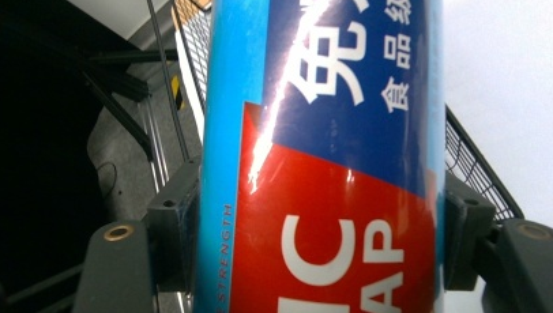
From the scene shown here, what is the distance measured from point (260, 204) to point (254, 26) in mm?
37

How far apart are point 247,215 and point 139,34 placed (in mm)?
1526

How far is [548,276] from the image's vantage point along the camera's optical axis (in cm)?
5.3

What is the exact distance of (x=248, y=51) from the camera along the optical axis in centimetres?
6.2

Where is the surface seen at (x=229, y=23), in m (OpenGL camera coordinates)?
(-0.010, 0.030, -0.065)

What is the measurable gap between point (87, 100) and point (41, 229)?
22.02 inches

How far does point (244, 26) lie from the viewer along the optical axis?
0.206ft

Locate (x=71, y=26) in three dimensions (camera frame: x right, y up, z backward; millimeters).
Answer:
(-772, 490, -1099)

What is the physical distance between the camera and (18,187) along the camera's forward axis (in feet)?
3.70

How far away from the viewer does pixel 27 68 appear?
104.3cm

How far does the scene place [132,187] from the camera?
1.33m

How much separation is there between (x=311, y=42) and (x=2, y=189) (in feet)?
4.76

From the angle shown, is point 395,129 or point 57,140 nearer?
point 395,129

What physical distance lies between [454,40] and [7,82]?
136.6 centimetres

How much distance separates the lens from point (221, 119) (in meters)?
0.07

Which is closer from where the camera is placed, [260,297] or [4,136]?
[260,297]

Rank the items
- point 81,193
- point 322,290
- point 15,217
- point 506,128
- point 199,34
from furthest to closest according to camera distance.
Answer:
point 81,193, point 15,217, point 199,34, point 506,128, point 322,290

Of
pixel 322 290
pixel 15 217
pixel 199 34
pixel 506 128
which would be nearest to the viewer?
pixel 322 290

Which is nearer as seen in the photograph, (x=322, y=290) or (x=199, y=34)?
(x=322, y=290)

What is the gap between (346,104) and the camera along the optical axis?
0.190ft

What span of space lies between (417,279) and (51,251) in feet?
4.65

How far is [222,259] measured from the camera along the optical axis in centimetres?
6.2

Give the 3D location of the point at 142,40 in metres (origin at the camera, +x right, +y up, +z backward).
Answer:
(-0.618, 0.536, -1.349)
